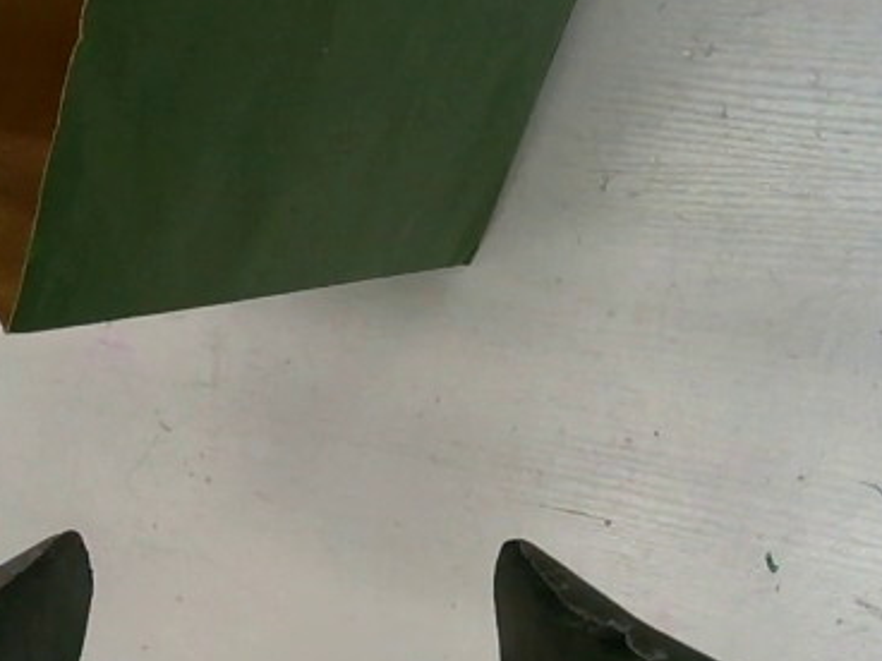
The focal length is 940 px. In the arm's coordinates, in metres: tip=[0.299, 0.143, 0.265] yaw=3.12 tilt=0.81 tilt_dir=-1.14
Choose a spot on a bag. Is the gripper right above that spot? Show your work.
Bag: pixel (288, 106)
Going straight down, the gripper lands at: (572, 396)
Offset right in the image ≈ -0.022 m
Offset up in the image ≈ 0.078 m
Image right, in the arm's axes = (cos(yaw), sin(yaw)) = (cos(3.12), sin(3.12)) = (-1.000, 0.022)
Image up, in the arm's axes = (-sin(yaw), cos(yaw)) = (-0.022, -1.000)
Move = offset right · image right + offset up · image up = -0.022 · (-1.000, 0.022) + 0.078 · (-0.022, -1.000) = (0.020, -0.078) m
Target = tip + move = (0.299, 0.143) + (0.020, -0.078) = (0.319, 0.065) m
Distance to move = √(0.020² + (-0.078)²) = 0.081 m
Lined up (within 0.02 m)? 0.081 ≥ 0.02, so no
